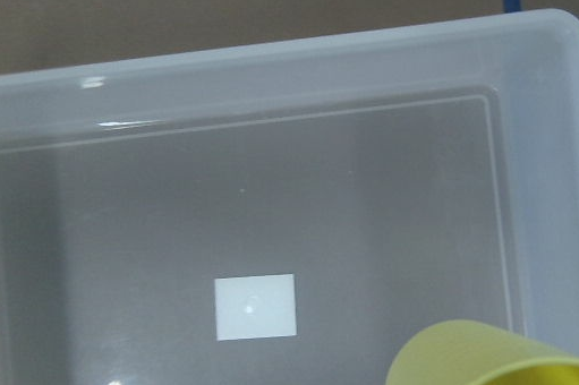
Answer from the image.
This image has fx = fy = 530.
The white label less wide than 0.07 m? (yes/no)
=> Yes.
